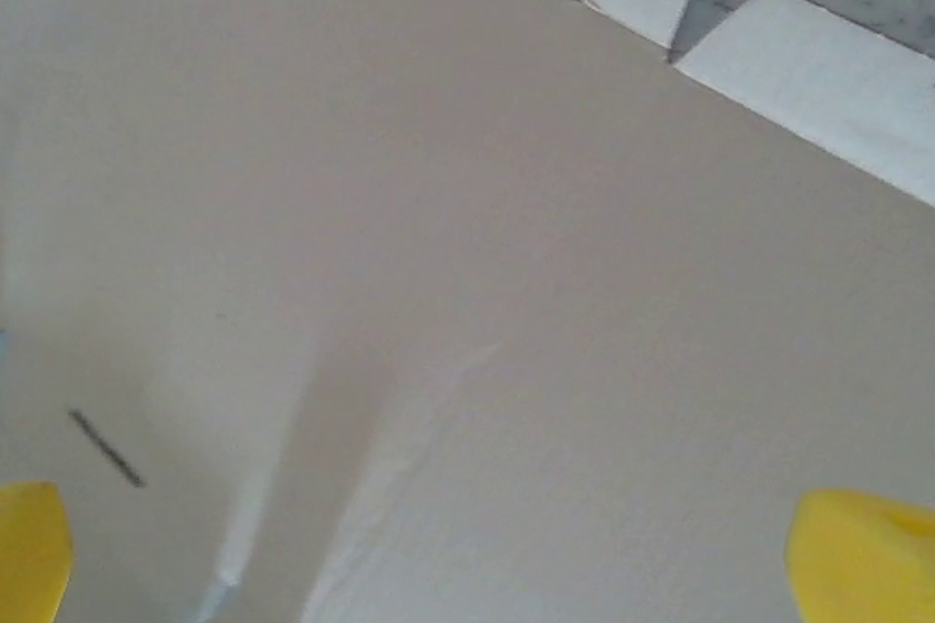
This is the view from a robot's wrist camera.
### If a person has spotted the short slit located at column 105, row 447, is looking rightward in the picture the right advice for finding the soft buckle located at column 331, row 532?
yes

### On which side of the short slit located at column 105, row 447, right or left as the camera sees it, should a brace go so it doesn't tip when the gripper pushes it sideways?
left

